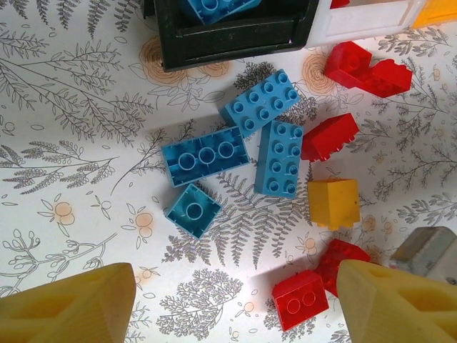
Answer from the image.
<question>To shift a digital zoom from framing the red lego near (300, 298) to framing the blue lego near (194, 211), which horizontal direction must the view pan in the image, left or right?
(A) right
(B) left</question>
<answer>(B) left</answer>
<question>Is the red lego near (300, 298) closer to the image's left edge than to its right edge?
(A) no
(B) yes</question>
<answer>(A) no</answer>
